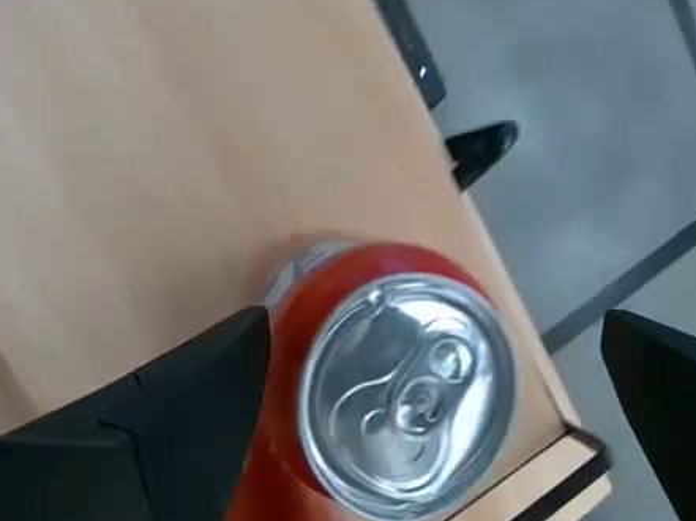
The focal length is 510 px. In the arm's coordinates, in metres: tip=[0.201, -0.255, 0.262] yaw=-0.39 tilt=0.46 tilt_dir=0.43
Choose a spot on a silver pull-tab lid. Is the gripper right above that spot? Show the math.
Silver pull-tab lid: pixel (407, 382)
Going straight down, the gripper lands at: (428, 316)
Gap right in the picture ~ -0.004 m
Gap up in the picture ~ -0.016 m
Picture right, in the arm's axes = (cos(yaw), sin(yaw)) = (cos(-0.39), sin(-0.39)) = (0.925, -0.380)
Picture up, in the arm's axes = (-sin(yaw), cos(yaw)) = (0.380, 0.925)
Move = gap right * picture right + gap up * picture up = -0.004 * (0.925, -0.380) + (-0.016) * (0.380, 0.925) = (-0.010, -0.013) m
New position = tip + move = (0.201, -0.255) + (-0.010, -0.013) = (0.191, -0.268) m
Length of the move = sqrt((-0.010)**2 + (-0.013)**2) = 0.016 m
Lined up (within 0.02 m)? 0.016 < 0.02, so yes
